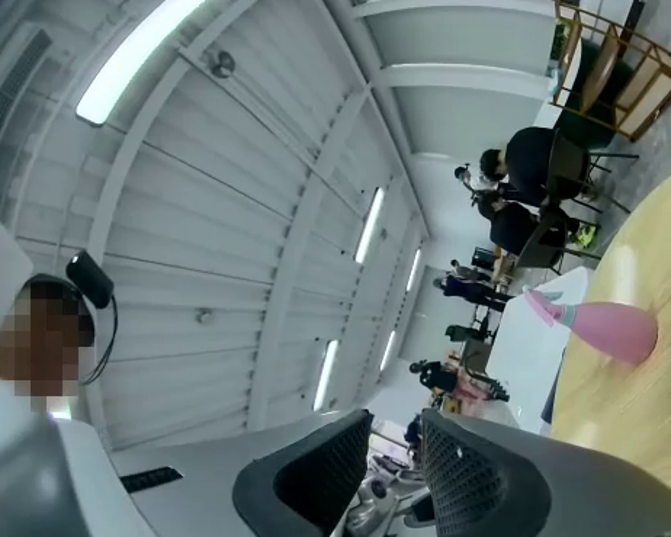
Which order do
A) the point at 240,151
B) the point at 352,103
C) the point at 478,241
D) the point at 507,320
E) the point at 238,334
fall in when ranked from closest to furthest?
the point at 507,320 → the point at 240,151 → the point at 238,334 → the point at 352,103 → the point at 478,241

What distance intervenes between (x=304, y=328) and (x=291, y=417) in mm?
1475

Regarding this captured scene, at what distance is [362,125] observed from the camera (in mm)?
2796

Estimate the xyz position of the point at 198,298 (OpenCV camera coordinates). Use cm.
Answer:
(-110.2, 20.4, 167.7)

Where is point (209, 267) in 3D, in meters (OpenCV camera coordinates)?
(-1.007, -0.027, 1.725)

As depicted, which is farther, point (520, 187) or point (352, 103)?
point (352, 103)

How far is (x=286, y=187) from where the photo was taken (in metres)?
2.189

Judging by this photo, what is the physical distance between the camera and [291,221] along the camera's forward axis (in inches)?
92.00

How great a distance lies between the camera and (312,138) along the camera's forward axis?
2.277 m

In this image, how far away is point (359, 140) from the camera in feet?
9.324

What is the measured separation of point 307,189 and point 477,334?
3505 millimetres

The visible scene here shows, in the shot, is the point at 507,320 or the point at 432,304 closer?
the point at 507,320

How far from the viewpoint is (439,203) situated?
4118 millimetres

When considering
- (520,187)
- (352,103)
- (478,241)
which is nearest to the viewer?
(520,187)

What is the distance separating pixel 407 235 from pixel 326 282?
80.09 inches

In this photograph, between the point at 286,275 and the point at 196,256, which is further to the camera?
the point at 286,275

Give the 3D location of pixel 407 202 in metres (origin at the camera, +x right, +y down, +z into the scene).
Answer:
(1.337, -1.309, 4.061)

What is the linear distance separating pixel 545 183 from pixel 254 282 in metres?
2.494

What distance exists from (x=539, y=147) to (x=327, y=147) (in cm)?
202.7

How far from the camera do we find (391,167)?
372.1cm

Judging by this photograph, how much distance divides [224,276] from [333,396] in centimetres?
312.9

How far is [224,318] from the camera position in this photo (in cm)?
190.5

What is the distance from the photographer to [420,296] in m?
3.890
